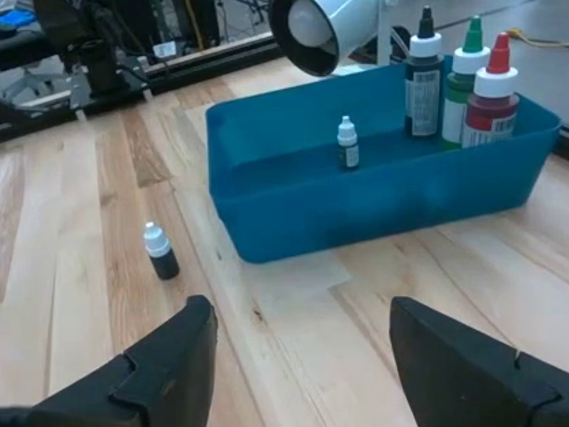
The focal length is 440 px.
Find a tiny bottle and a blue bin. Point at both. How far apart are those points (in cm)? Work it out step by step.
Tiny bottle: pixel (158, 247), depth ≈ 33.7 cm
Blue bin: pixel (298, 206), depth ≈ 31.1 cm
Gap across the image ≈ 10.8 cm
Depth gap = 33.7 − 31.1 = 2.6 cm
Total distance = √(gap across the image² + depth gap²) = √(10.8² + 2.6²) = 11.1 cm
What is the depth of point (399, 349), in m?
0.100
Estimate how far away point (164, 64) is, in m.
0.756
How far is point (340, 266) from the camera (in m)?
0.331
